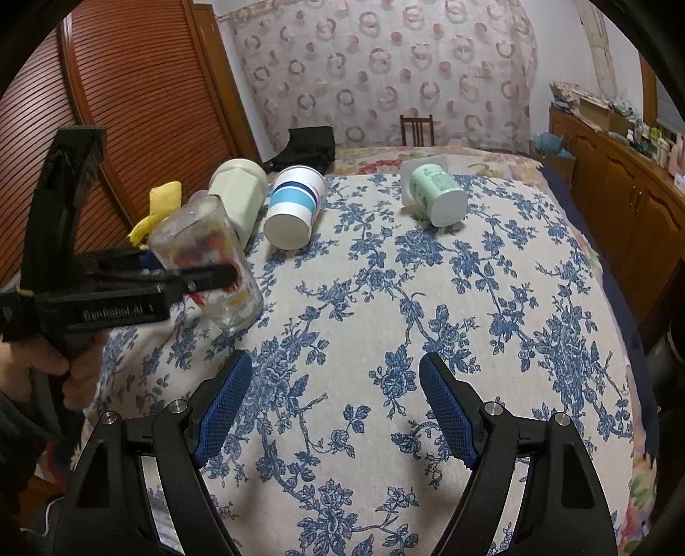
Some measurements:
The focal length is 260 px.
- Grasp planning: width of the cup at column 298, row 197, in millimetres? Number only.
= 53
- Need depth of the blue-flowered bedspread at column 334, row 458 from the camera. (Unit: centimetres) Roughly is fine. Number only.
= 13
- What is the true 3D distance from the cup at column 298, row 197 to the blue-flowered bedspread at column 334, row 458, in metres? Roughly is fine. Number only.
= 0.23
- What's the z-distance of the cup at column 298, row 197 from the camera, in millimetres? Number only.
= 259
